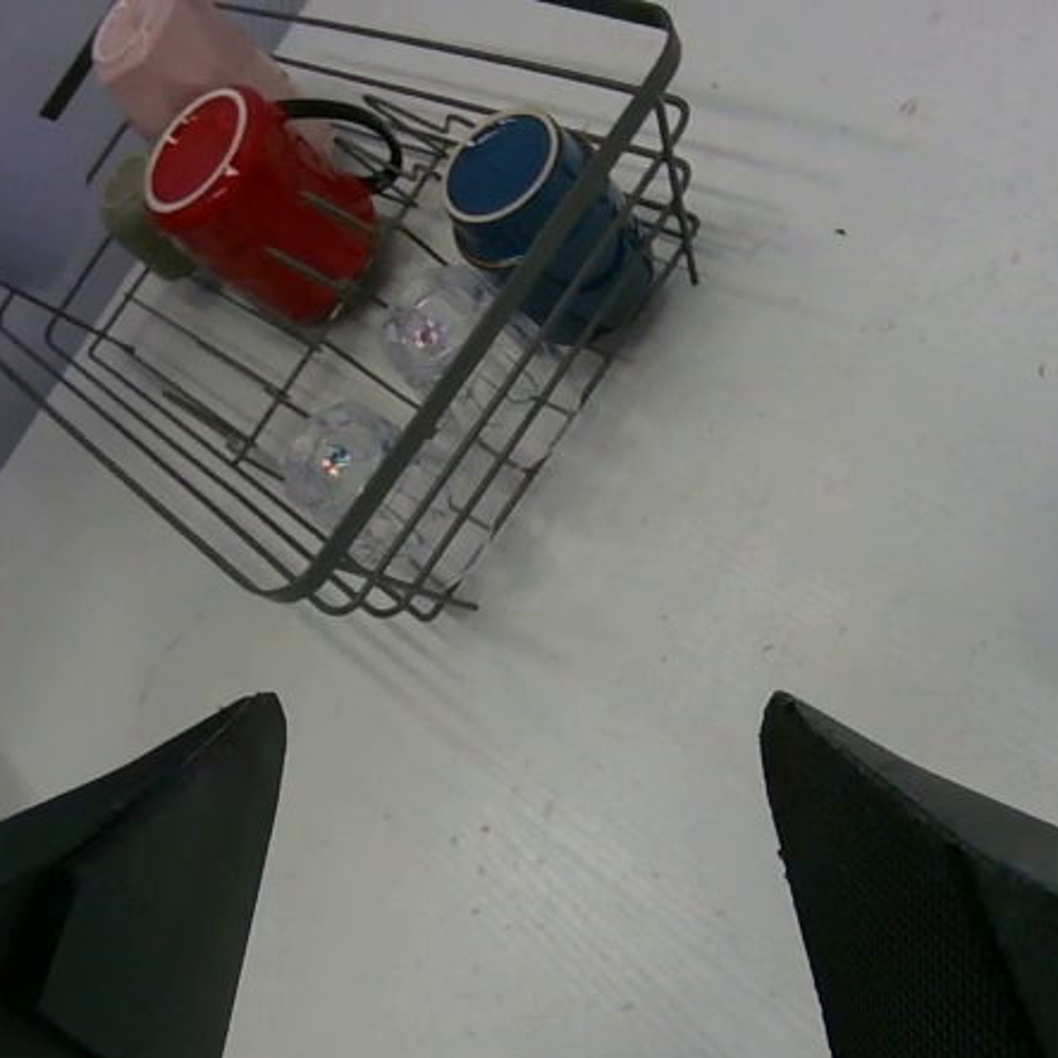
Q: Which direction, right or left, would you tug the red mug to get it nearer the middle of the image?
A: Right
Q: If this image were projected onto a see-through screen, is the red mug on the right or left for viewers on the projector's side?
A: Left
Q: Which of the image's two halves, right or left, should you print if you want the pale pink cup out of the print?
A: Right
Q: Was the camera aimed too far right to have the pale pink cup centred?
A: Yes
